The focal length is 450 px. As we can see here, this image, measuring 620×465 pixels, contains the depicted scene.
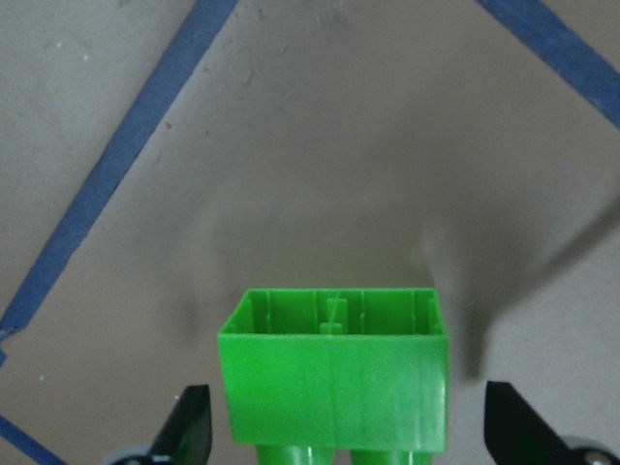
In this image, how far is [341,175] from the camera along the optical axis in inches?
5.49

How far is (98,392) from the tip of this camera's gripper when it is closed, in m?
0.098

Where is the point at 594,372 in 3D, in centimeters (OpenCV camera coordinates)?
(9.1, 4.5, 14.5)

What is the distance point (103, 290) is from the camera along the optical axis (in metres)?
0.164

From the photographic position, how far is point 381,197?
13.9 cm

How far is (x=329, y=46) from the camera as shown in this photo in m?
0.130

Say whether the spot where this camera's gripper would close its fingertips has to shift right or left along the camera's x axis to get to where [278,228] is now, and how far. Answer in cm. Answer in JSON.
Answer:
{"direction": "left", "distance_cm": 2.3}

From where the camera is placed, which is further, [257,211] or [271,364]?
[257,211]

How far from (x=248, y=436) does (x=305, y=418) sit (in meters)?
0.018

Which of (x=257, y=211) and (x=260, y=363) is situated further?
(x=257, y=211)

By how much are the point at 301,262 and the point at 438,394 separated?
0.058 metres

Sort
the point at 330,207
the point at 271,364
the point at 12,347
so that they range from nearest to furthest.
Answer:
the point at 271,364, the point at 330,207, the point at 12,347

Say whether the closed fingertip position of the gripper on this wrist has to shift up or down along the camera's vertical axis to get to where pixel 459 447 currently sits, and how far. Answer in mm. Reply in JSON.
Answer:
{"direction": "down", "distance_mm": 19}

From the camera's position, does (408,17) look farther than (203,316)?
No

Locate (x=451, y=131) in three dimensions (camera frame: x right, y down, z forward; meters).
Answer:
(0.041, -0.029, 0.131)

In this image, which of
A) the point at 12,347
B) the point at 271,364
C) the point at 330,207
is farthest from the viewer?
the point at 12,347

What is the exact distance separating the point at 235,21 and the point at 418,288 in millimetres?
99

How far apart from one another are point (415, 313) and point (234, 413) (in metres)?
0.062

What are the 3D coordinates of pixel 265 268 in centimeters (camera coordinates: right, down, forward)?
(-1.6, 1.2, 15.2)

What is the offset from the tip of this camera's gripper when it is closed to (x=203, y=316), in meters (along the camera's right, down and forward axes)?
(-0.050, -0.028, 0.001)

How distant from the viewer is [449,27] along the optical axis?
12.4 centimetres

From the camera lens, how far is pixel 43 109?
0.486 ft

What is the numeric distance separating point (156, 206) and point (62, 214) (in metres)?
0.036

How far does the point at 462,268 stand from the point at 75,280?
13.6 centimetres

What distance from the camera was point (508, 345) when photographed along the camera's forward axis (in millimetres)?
146

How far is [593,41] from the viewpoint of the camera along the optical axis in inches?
4.69

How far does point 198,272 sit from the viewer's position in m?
0.156
